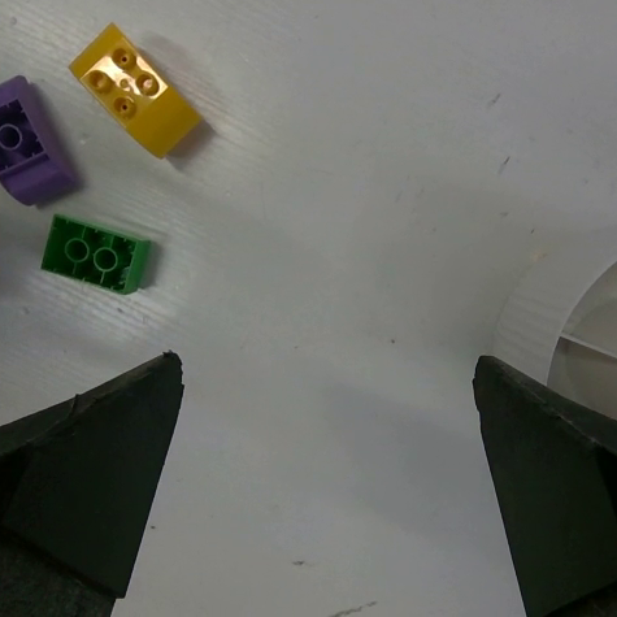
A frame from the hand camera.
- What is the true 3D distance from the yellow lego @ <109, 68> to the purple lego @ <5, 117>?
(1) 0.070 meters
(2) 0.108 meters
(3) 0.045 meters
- (1)
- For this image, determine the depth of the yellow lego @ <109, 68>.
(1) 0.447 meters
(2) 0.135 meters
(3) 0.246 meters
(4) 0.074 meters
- (3)
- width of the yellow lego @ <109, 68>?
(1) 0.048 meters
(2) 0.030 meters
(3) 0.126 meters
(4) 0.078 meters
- (2)
